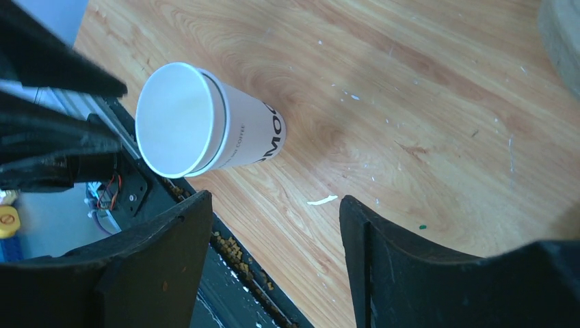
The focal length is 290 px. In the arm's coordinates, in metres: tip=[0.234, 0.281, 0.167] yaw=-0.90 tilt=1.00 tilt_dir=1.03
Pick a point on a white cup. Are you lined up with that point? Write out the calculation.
White cup: at (208, 129)
Where the gripper would land if lowered vertically: (358, 185)
Error right in the image ≈ -0.068 m
Error up in the image ≈ 0.043 m
Image right, in the arm's axes = (cos(yaw), sin(yaw)) = (cos(-0.90), sin(-0.90)) = (0.622, -0.783)
Image up, in the arm's axes = (-sin(yaw), cos(yaw)) = (0.783, 0.622)
Move = error right × image right + error up × image up = -0.068 × (0.622, -0.783) + 0.043 × (0.783, 0.622) = (-0.009, 0.080) m
Goal = tip + move = (0.234, 0.281) + (-0.009, 0.080) = (0.225, 0.361) m
Length of the move = √((-0.009)² + 0.080²) = 0.081 m
Lined up (within 0.02 m)? 0.081 ≥ 0.02, so no
